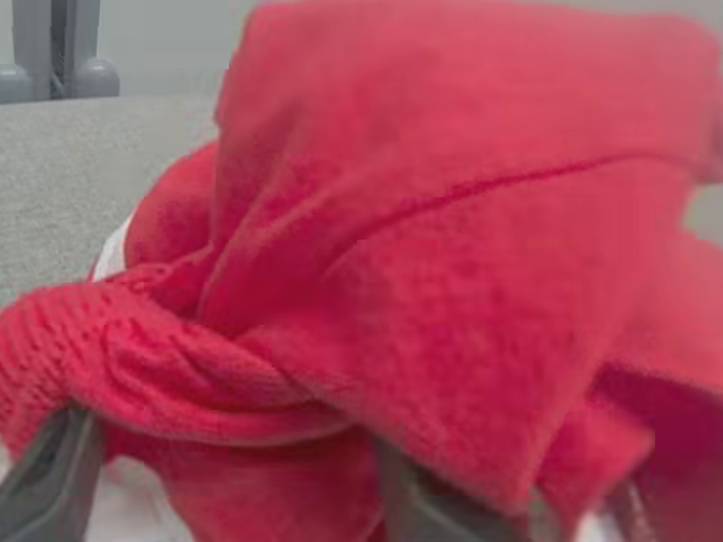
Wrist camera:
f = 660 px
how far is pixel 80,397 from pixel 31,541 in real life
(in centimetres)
Pixel 31,541 and pixel 80,397 are 2.5 centimetres apart.
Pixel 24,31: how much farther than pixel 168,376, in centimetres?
Depth-wise, pixel 24,31 exceeds pixel 168,376 by 39.2 centimetres.
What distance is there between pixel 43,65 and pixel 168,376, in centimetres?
As the crow flies, pixel 43,65 to pixel 168,376 is 51.5 centimetres.
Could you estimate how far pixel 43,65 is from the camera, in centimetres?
From where the picture was taken, pixel 43,65 is about 51.0 centimetres away.
